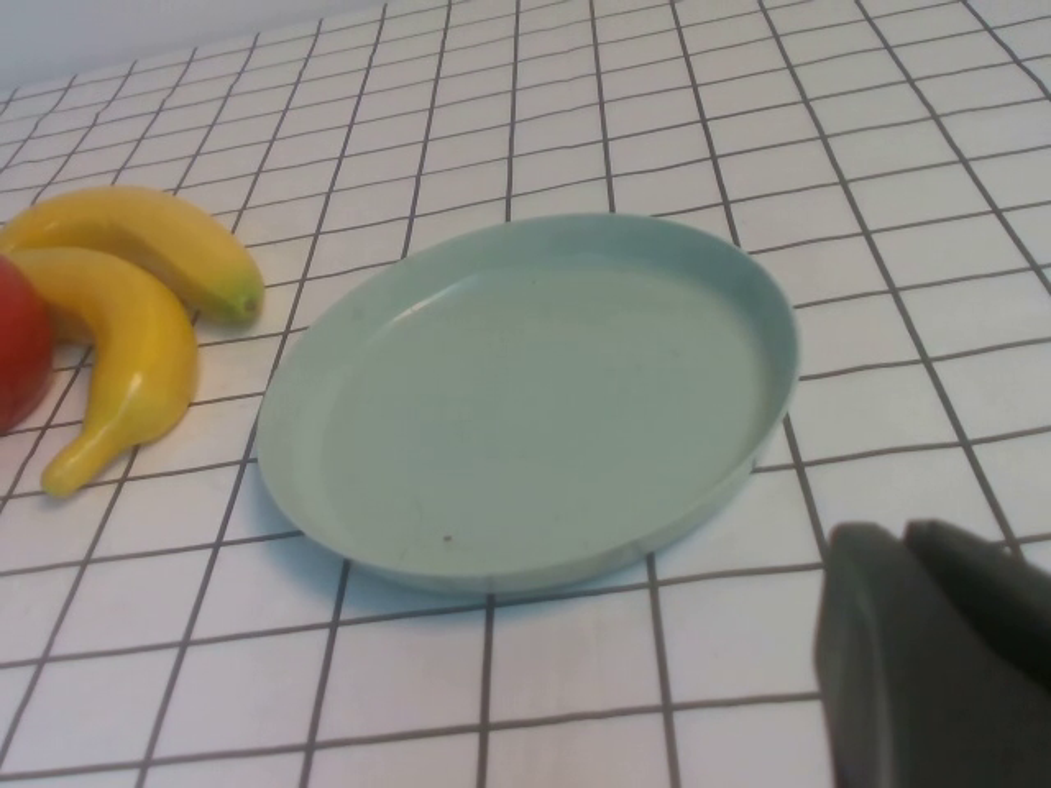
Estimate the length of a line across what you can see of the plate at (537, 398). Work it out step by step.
Real size ≈ 17.9 cm
Edge pixels: (260, 459), (796, 351)
Size in the image = √((796 − 260)² + (459 − 351)²) = 547 px
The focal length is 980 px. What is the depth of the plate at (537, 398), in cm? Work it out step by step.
Depth = focal length × real size / size in the image = 980 × 17.9 / 547 = 32.1 cm
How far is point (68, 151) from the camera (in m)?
0.61
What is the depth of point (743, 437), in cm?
30.6
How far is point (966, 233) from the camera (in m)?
0.37
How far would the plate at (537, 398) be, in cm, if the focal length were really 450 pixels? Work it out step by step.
Depth = focal length × real size / size in the image = 450 × 17.9 / 547 = 14.7 cm
